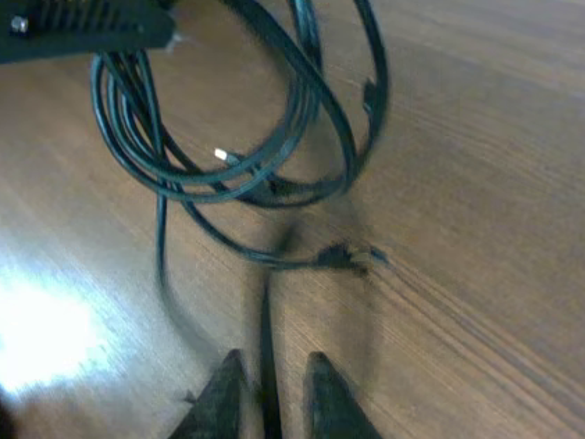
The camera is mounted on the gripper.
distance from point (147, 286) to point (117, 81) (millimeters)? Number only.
286
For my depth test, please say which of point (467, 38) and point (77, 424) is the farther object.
point (467, 38)
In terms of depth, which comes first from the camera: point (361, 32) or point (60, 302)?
point (60, 302)
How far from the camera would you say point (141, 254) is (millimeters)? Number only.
477
